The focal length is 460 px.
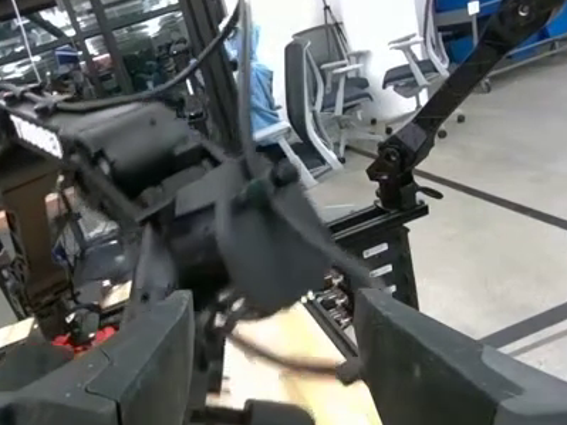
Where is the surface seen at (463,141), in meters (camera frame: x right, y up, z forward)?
(1.381, 0.545, 3.736)

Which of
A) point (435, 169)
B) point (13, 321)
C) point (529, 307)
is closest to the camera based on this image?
point (529, 307)

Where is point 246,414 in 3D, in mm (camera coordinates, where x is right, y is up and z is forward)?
(-22, -116, 259)

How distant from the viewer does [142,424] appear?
2.43 inches

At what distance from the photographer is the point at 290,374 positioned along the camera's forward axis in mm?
528

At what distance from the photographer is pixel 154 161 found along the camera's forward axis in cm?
27.3

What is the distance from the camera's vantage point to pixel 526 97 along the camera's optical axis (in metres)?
4.335

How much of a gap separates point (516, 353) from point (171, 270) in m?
1.707

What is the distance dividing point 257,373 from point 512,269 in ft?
6.143

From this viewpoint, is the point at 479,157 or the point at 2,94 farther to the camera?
the point at 479,157

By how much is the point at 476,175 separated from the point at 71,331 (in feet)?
9.494

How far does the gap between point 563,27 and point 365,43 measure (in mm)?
2343

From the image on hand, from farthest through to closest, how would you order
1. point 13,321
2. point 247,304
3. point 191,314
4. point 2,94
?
point 13,321 → point 2,94 → point 247,304 → point 191,314

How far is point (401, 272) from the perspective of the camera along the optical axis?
81.7 cm

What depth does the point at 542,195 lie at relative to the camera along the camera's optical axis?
103.35 inches

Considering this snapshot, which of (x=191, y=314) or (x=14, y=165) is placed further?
(x=14, y=165)

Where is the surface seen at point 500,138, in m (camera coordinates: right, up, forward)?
(1.588, 0.540, 3.584)

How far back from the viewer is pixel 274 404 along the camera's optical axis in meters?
0.260

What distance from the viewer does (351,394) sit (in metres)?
0.480

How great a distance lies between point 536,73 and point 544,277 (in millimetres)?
3758

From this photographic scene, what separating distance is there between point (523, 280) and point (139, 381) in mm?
2220

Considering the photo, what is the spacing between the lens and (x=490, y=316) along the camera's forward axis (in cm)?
185.8

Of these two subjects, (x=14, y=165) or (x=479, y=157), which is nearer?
(x=14, y=165)
